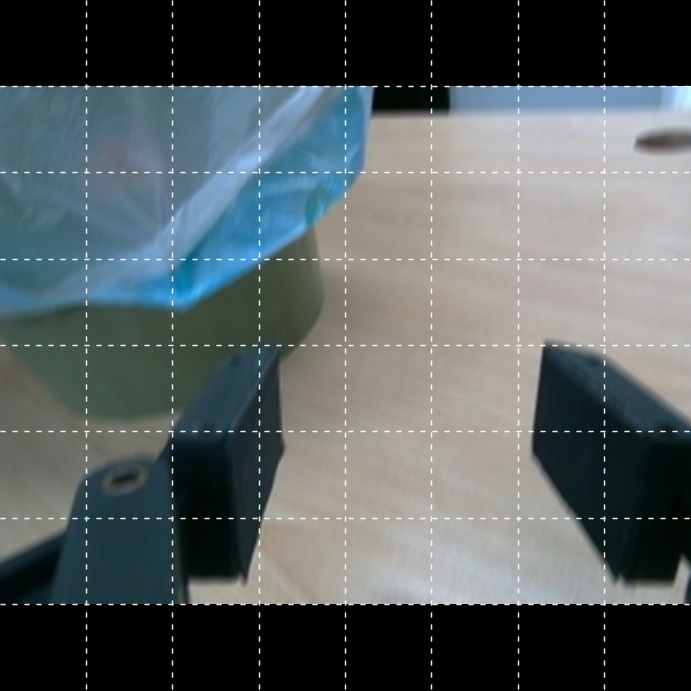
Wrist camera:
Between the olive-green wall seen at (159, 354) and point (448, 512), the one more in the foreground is point (448, 512).
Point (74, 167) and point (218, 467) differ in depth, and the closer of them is point (218, 467).
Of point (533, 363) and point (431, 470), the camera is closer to point (431, 470).
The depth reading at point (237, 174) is 186 millimetres.
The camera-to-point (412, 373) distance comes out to 229 millimetres.
